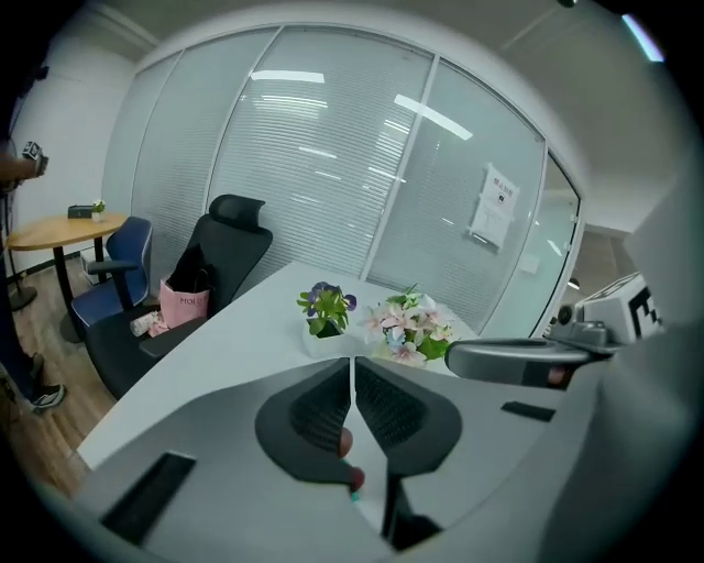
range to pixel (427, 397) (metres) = 0.05
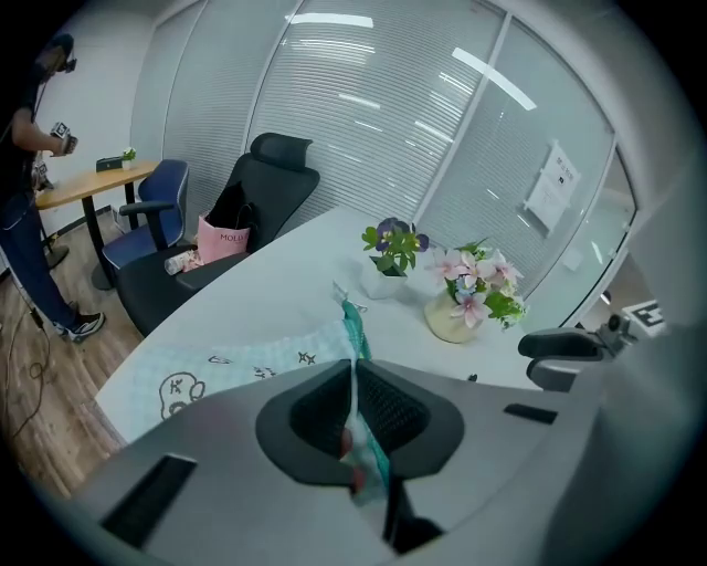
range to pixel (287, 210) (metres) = 0.66
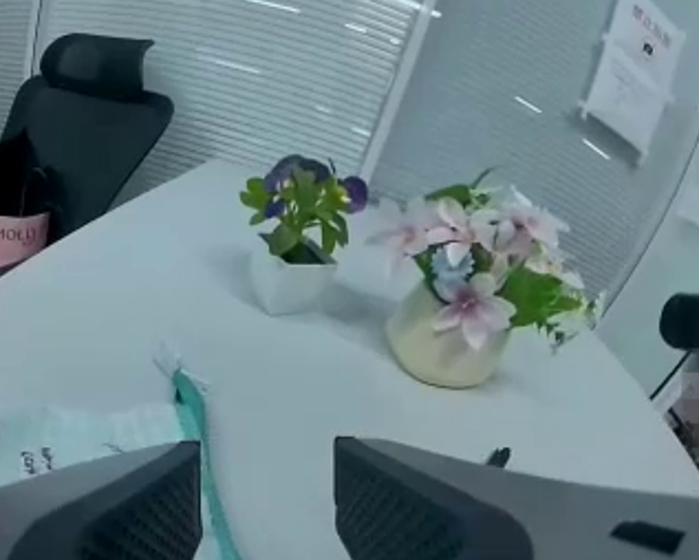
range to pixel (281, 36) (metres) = 0.73
